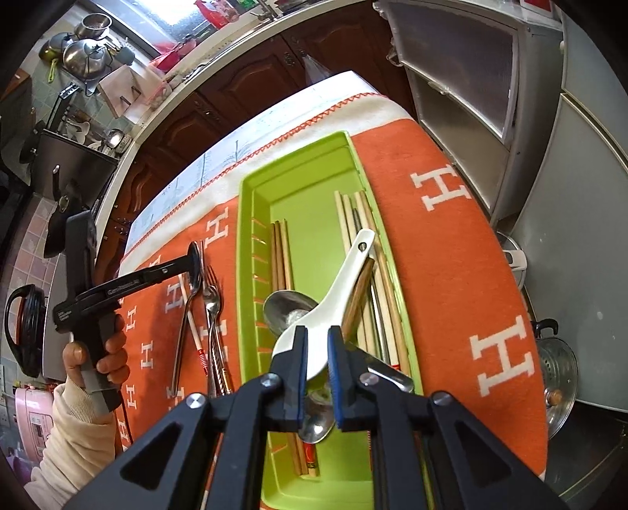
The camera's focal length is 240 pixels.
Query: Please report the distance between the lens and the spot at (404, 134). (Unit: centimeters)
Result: The spot at (404, 134) is at a depth of 21.7 cm.
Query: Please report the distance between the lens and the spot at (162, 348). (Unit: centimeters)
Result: The spot at (162, 348) is at a depth of 28.0 cm.
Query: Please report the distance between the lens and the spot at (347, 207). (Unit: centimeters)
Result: The spot at (347, 207) is at a depth of 20.8 cm.
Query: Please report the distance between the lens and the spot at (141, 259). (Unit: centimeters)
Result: The spot at (141, 259) is at a depth of 39.8 cm.
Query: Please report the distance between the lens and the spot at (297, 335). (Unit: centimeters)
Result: The spot at (297, 335) is at a depth of 11.3 cm.
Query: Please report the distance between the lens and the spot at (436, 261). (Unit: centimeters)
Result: The spot at (436, 261) is at a depth of 16.6 cm.
